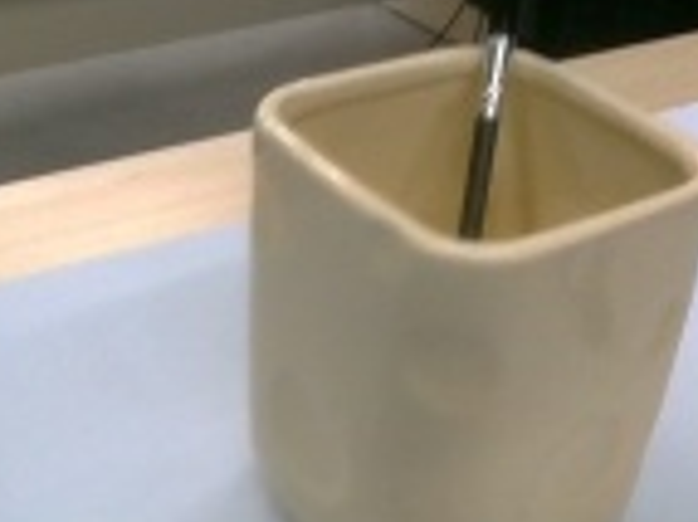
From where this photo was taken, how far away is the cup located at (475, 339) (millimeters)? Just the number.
194

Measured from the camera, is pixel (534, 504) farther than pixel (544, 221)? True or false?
false

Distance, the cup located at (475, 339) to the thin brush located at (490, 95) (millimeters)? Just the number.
83

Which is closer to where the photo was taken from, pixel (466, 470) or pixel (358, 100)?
pixel (466, 470)

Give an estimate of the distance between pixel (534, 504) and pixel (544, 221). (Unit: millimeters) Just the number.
75

